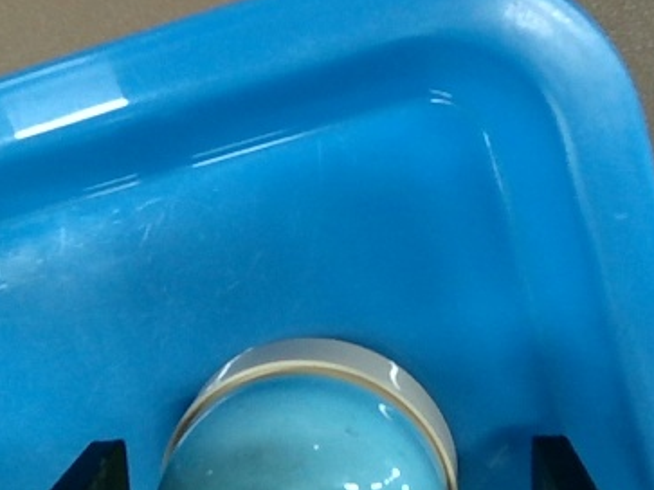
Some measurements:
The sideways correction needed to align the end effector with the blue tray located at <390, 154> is 1.4 centimeters right.
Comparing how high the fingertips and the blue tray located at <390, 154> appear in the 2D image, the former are lower.
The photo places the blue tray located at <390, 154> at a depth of 14.6 centimeters.
